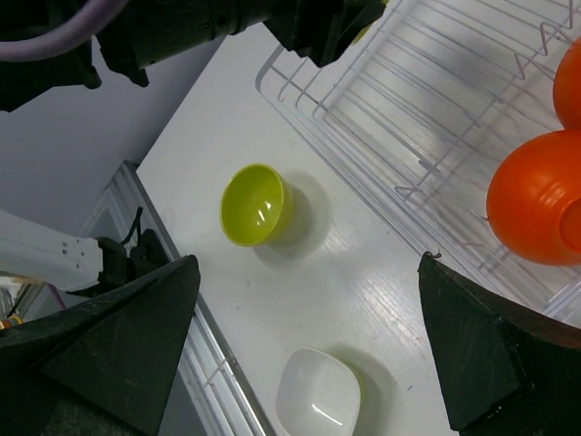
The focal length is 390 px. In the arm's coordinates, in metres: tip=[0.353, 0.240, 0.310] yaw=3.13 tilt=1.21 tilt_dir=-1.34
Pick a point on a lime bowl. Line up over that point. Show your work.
Lime bowl: pixel (257, 199)
Going straight down, the gripper lands at: (474, 301)
Offset right in the picture ~ -0.277 m
Offset up in the picture ~ 0.149 m
Picture right, in the arm's axes = (cos(yaw), sin(yaw)) = (cos(3.13), sin(3.13)) = (-1.000, 0.012)
Picture up, in the arm's axes = (-sin(yaw), cos(yaw)) = (-0.012, -1.000)
Move = offset right * picture right + offset up * picture up = -0.277 * (-1.000, 0.012) + 0.149 * (-0.012, -1.000) = (0.275, -0.152) m
Target = tip + move = (0.353, 0.240) + (0.275, -0.152) = (0.628, 0.088) m
Distance to move = sqrt(0.275**2 + (-0.152)**2) = 0.314 m
Already lined up (within 0.02 m)? 0.314 >= 0.02, so no
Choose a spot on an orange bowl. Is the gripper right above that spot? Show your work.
Orange bowl: pixel (558, 191)
Going straight down, the gripper lands at: (474, 301)
Offset right in the picture ~ 0.087 m
Offset up in the picture ~ 0.068 m
Picture right, in the arm's axes = (cos(yaw), sin(yaw)) = (cos(3.13), sin(3.13)) = (-1.000, 0.012)
Picture up, in the arm's axes = (-sin(yaw), cos(yaw)) = (-0.012, -1.000)
Move = offset right * picture right + offset up * picture up = 0.087 * (-1.000, 0.012) + 0.068 * (-0.012, -1.000) = (-0.088, -0.067) m
Target = tip + move = (0.353, 0.240) + (-0.088, -0.067) = (0.265, 0.173) m
Distance to move = sqrt((-0.088)**2 + (-0.067)**2) = 0.111 m
Lined up (within 0.02 m)? 0.111 >= 0.02, so no
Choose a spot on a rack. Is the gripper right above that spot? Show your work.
Rack: pixel (418, 114)
Going straight down, the gripper lands at: (474, 301)
Offset right in the picture ~ -0.043 m
Offset up in the picture ~ 0.222 m
Picture right, in the arm's axes = (cos(yaw), sin(yaw)) = (cos(3.13), sin(3.13)) = (-1.000, 0.012)
Picture up, in the arm's axes = (-sin(yaw), cos(yaw)) = (-0.012, -1.000)
Move = offset right * picture right + offset up * picture up = -0.043 * (-1.000, 0.012) + 0.222 * (-0.012, -1.000) = (0.040, -0.223) m
Target = tip + move = (0.353, 0.240) + (0.040, -0.223) = (0.393, 0.017) m
Distance to move = sqrt(0.040**2 + (-0.223)**2) = 0.227 m
Lined up (within 0.02 m)? 0.227 >= 0.02, so no
